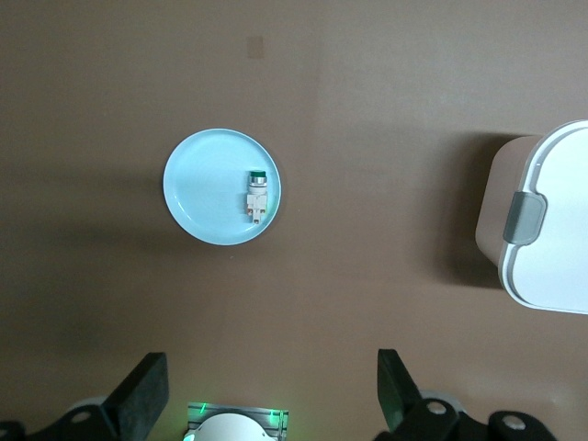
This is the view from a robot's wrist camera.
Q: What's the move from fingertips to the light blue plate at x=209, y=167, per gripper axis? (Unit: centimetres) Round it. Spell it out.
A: left: thirteen centimetres; up: twelve centimetres; forward: forty-one centimetres
